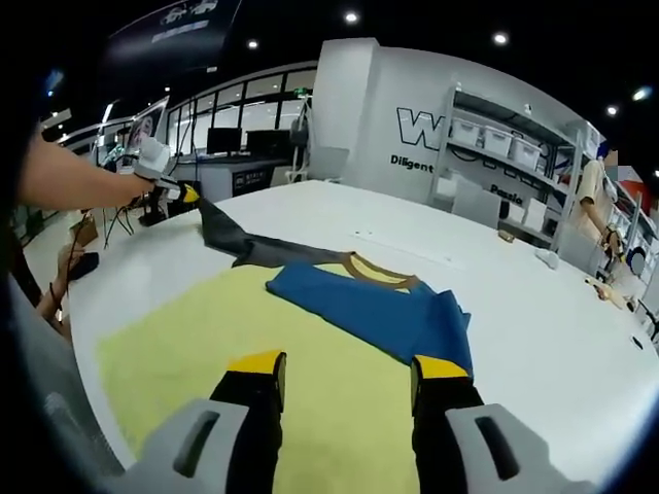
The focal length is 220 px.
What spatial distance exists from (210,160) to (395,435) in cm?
280.8

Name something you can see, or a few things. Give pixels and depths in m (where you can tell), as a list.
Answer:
- tan neckband (389,281): 0.345 m
- pale yellow rectangular template sheet (197,355): 0.172 m
- white worktop (535,309)

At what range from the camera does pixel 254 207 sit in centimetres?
60.7

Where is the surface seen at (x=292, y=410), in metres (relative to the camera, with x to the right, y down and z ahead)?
(-0.042, 0.130, 0.150)

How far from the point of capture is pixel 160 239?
368 mm

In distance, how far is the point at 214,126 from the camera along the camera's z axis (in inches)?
141.50

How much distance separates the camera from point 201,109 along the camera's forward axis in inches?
139.06

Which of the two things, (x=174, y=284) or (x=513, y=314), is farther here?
(x=513, y=314)

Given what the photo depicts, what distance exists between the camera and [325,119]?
221.1cm

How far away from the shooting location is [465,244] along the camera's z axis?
1.914 feet

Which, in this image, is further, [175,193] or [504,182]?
[504,182]

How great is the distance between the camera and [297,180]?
96.23 inches

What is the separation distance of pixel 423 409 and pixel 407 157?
2702 mm

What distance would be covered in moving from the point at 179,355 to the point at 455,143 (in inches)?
84.42

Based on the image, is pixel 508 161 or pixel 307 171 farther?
pixel 307 171

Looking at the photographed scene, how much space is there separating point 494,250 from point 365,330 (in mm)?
599

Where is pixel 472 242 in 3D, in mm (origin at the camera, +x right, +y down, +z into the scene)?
(418, -51, 608)

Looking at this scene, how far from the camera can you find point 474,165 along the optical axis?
6.694 ft
